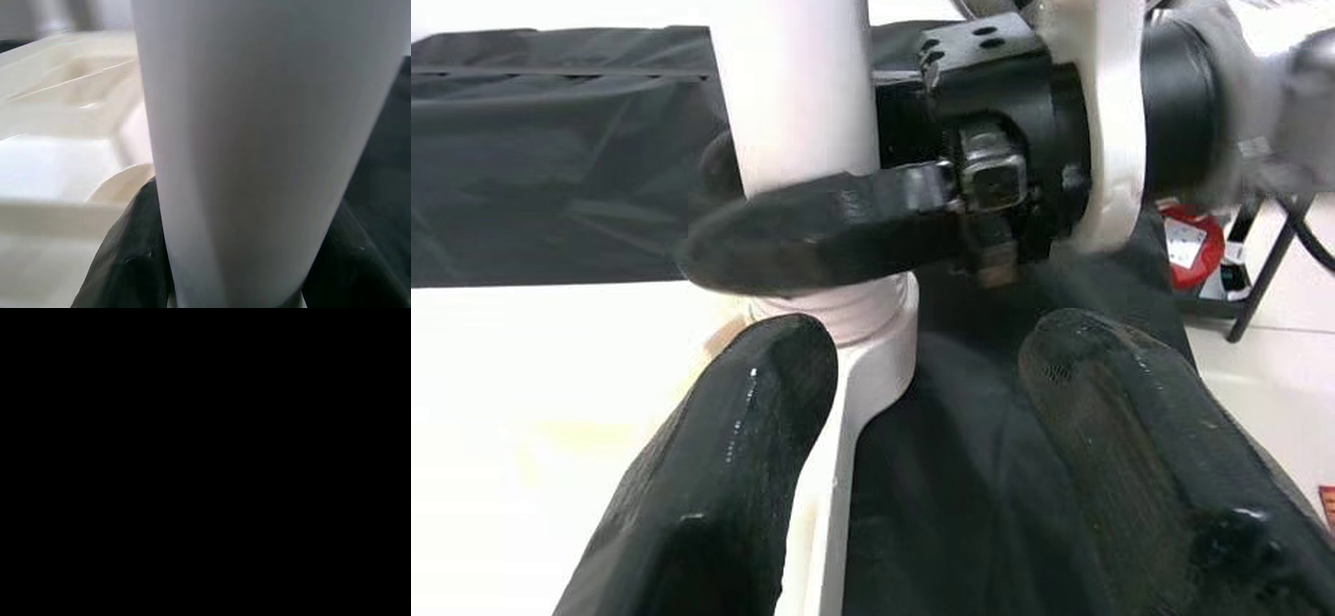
Range to the spot at pixel column 180, row 249?
(A) 1.6 centimeters
(B) 3.8 centimeters
(C) 2.5 centimeters
(D) 5.9 centimeters
D
Give the depth of the spot at pixel column 263, row 50 relative to the camera.
(A) 7.7 centimeters
(B) 4.5 centimeters
B
How far is the leg at pixel column 257, row 147 from where the picture was taken?
(A) 8.1 centimeters
(B) 5.3 centimeters
(C) 2.2 centimeters
(D) 3.4 centimeters
B
Depth of the spot at pixel column 171, row 41 from the viewer?
(A) 1.6 centimeters
(B) 8.0 centimeters
(C) 4.7 centimeters
(D) 2.8 centimeters
C
